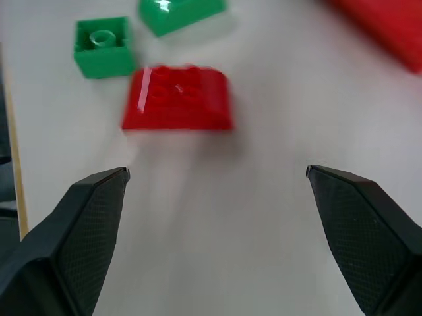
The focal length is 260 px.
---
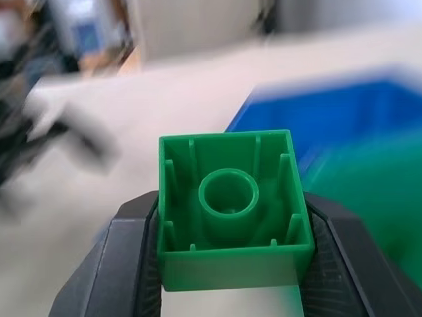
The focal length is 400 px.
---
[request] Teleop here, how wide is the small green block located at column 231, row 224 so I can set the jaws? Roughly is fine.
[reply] Roughly 31 millimetres.
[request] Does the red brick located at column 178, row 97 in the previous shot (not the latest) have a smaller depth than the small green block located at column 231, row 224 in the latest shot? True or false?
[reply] False.
